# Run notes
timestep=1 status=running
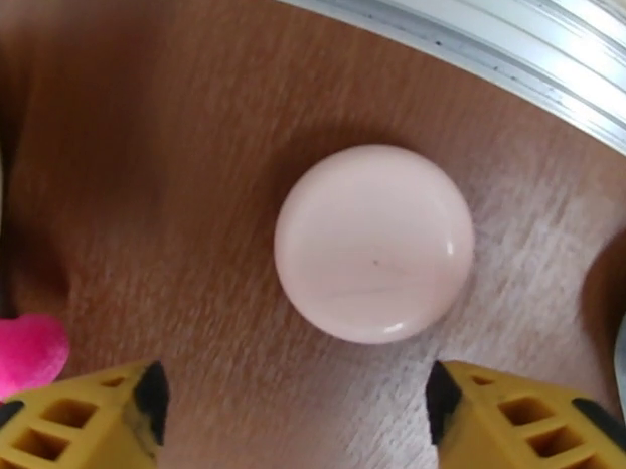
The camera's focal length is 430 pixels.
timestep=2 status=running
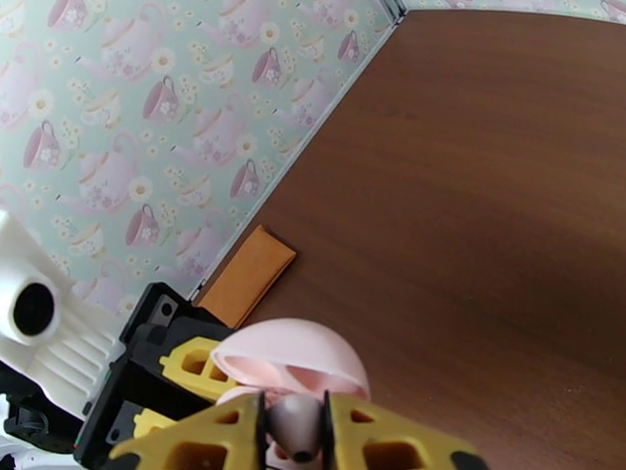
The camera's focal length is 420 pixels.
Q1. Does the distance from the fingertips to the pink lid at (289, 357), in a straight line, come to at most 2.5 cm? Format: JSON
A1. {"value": true}

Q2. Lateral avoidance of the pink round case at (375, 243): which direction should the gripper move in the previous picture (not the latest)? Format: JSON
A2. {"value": "left"}

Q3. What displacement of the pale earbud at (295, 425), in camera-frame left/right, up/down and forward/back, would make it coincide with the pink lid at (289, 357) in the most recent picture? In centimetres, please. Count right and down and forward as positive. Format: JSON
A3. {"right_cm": -0.2, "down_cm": -1.1, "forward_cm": 1.4}

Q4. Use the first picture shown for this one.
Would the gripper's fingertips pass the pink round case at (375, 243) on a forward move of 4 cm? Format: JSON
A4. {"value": true}

